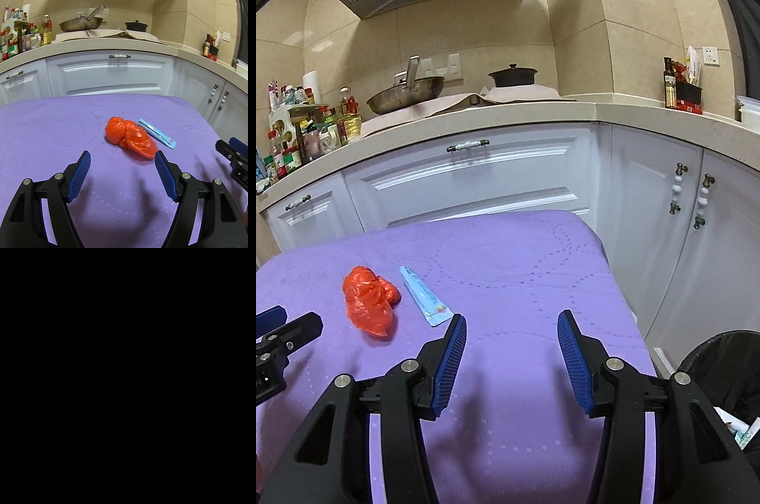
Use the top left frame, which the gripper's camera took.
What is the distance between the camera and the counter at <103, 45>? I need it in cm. 48.5cm
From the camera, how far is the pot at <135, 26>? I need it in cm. 65.9cm
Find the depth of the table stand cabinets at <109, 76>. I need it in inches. 24.4in
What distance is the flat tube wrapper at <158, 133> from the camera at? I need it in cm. 21.4cm
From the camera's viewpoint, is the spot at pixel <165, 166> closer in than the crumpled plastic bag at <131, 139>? Yes
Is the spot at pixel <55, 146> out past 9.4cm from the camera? Yes
